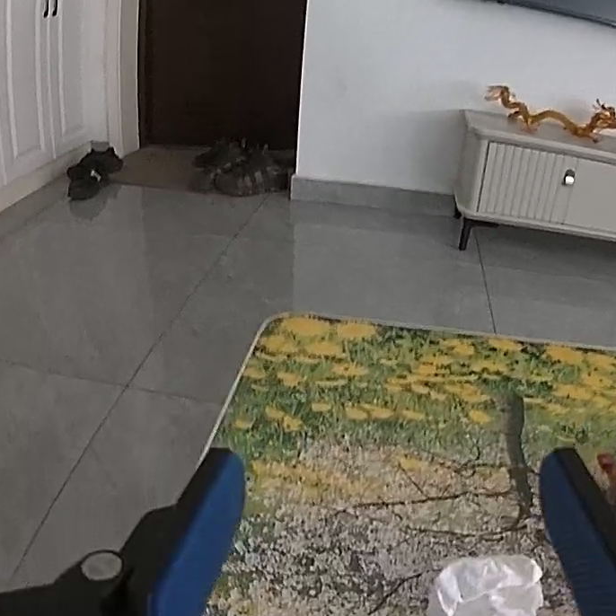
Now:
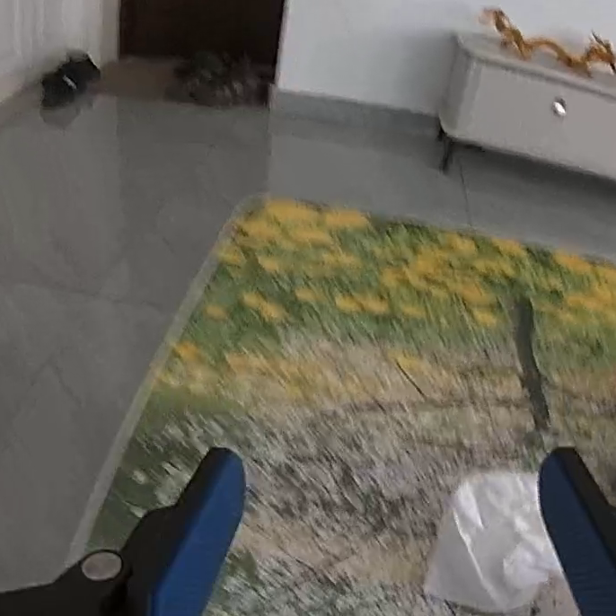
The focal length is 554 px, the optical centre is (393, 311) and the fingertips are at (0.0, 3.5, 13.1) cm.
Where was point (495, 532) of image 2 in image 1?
[473, 605]
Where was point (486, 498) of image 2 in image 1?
[465, 579]
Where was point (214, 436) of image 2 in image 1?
[244, 533]
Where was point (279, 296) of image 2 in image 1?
[297, 408]
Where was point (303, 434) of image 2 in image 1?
[318, 529]
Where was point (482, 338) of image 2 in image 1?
[476, 436]
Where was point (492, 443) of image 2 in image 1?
[480, 530]
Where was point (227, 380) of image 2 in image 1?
[254, 484]
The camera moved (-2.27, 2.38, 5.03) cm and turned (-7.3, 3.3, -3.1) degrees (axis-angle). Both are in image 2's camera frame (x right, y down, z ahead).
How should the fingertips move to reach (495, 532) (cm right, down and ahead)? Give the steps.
Same point in image 1: (473, 605)
Lens distortion: noticeable, but triangulation still works here
Corrected for the turn = (473, 605) rotated by (7.3, -3.3, 3.1) degrees = (424, 521)
Disparity in x = 424 - 495 = -71 px
Pixels from centre = 424 - 393 = 31 px
Depth = (focal length · move right - pixels from centre · move ahead) / disparity = (554 · (-2.27) - 31 · 5.03) / (-71) = (-1257.58 - 155.93) / (-71) = -1413.51 / (-71) = 19.9 cm
Right of the camera ≈ 4.0 cm
Down from the camera ≈ 8.6 cm
Offset = (right, down, depth) - fingertips = (4.0, 8.6, 19.9) - (0.0, 3.5, 13.1) = (4.0, 5.1, 6.8) cm
Between the fingers? no
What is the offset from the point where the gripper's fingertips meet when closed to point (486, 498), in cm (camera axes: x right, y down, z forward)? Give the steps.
Same point in image 1: (465, 579)
Lens distortion: noticeable, but triangulation still works here
Corrected for the turn = (465, 579) rotated by (7.3, -3.3, 3.1) degrees = (418, 498)
Disparity in x = 418 - 486 = -68 px
Pixels from centre = 418 - 393 = 25 px
Depth = (focal length · move right - pixels from centre · move ahead) / disparity = (554 · (-2.27) - 25 · 5.03) / (-68) = (-1257.58 - 125.75) / (-68) = -1383.33 / (-68) = 20.3 cm
Right of the camera ≈ 3.6 cm
Down from the camera ≈ 7.3 cm
Offset = (right, down, depth) - fingertips = (3.6, 7.3, 20.3) - (0.0, 3.5, 13.1) = (3.6, 3.8, 7.2) cm
Between the fingers? no
